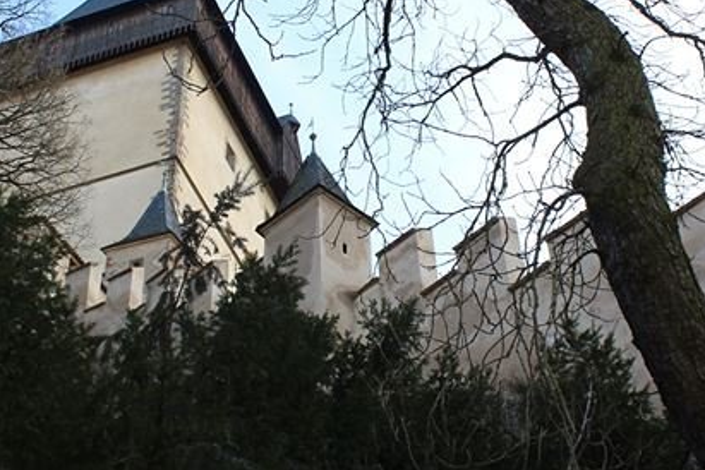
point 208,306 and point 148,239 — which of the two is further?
point 148,239

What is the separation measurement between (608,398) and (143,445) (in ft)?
10.6

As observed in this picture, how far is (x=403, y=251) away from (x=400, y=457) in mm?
3601

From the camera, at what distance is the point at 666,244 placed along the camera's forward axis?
142 inches

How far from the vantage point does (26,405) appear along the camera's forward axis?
582cm

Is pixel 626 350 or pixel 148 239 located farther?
pixel 148 239

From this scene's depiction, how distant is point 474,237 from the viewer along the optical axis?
4.09m

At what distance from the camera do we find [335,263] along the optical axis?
1209 centimetres

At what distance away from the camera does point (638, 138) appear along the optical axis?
3.87 meters

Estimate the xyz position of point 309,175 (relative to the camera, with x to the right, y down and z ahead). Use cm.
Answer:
(-51, -71, 1485)

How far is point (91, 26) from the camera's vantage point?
83.5 ft

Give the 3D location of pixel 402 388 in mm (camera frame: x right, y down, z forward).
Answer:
(242, 746, 6105)

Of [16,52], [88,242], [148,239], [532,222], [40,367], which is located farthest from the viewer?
[88,242]

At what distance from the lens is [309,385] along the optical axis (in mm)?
7888

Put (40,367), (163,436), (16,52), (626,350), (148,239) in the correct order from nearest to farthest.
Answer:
(163,436) < (40,367) < (626,350) < (148,239) < (16,52)

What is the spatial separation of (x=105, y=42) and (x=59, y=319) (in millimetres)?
17419

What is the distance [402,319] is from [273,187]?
791 inches

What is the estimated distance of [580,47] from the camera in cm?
417

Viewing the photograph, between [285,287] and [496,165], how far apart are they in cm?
447

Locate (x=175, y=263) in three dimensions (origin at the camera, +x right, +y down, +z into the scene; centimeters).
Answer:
(-70, 11, 493)

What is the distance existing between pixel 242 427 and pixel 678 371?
3.61m

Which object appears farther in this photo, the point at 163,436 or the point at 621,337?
the point at 621,337

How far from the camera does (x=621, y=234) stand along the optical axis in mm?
3641
